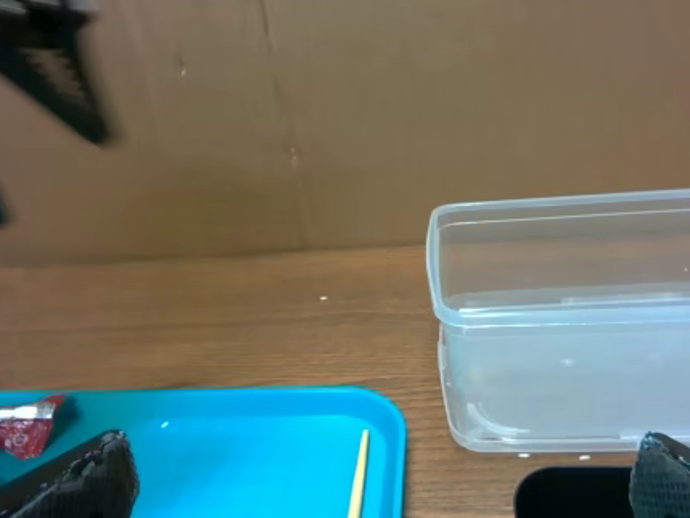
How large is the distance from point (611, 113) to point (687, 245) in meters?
0.182

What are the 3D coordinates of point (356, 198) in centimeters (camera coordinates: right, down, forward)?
(1.4, -7.1, 62.3)

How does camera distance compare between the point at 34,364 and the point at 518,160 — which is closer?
the point at 34,364

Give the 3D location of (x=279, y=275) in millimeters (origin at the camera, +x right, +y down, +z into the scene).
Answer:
(-75, 20, 607)

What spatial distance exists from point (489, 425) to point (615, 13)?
0.418 m

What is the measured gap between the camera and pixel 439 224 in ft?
1.381

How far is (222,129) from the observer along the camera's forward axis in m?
0.607

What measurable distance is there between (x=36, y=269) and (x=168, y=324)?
306mm

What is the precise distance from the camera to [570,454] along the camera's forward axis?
1.032 ft

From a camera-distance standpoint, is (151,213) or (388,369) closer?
(388,369)

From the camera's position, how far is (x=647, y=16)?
49.1 cm

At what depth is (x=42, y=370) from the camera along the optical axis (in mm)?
490

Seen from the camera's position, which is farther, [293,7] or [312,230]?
[312,230]

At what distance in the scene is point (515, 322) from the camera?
0.283 metres

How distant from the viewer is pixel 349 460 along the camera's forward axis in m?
0.335

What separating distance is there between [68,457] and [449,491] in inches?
10.63

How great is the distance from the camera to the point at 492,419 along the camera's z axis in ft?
1.149

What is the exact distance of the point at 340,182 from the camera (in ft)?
2.025

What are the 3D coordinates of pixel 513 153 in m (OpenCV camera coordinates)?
(0.189, -0.117, 0.572)

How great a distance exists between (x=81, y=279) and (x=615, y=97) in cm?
66.0

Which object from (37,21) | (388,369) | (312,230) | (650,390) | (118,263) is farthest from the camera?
(118,263)

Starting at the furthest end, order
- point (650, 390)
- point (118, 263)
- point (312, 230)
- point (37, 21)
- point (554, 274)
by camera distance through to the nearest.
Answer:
point (118, 263)
point (312, 230)
point (554, 274)
point (650, 390)
point (37, 21)

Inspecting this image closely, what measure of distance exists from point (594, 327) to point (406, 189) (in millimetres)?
353
